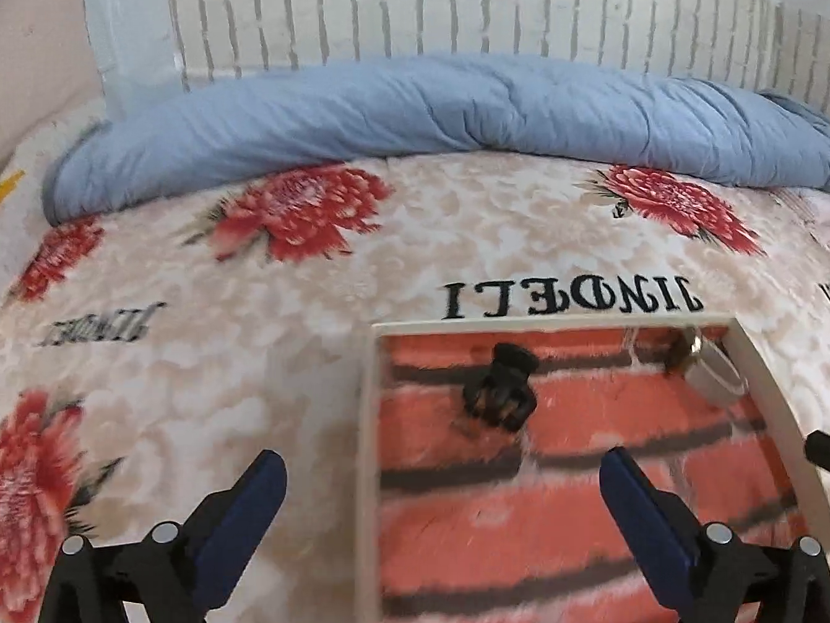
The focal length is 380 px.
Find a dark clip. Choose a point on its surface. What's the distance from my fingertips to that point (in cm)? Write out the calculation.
Where the fingertips would meet: pixel (440, 445), depth ≈ 13.1 cm
Dark clip: pixel (499, 388), depth ≈ 23.7 cm
Ahead = object depth − fingertip depth = 23.7 − 13.1 = 10.6 cm
Right of the fingertips ≈ 3.7 cm
Down from the fingertips ≈ -0.8 cm
Distance = √(ahead² + right² + down²) = √(10.6² + 3.7² + (-0.8)²) = 11.3 cm
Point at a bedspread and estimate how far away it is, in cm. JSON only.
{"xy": [192, 336], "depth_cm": 30.6}
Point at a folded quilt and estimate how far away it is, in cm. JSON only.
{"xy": [440, 113], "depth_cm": 51.7}
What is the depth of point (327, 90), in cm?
51.0
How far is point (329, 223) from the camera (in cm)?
42.9
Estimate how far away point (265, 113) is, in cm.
49.9
